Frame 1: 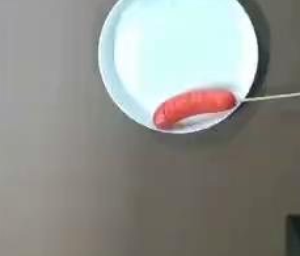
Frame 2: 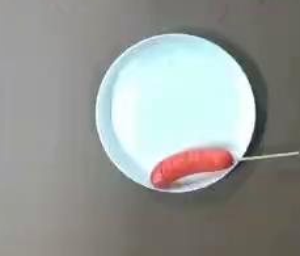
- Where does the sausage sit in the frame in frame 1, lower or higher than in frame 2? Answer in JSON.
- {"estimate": "higher"}
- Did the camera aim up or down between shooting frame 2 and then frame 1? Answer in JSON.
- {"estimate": "down"}
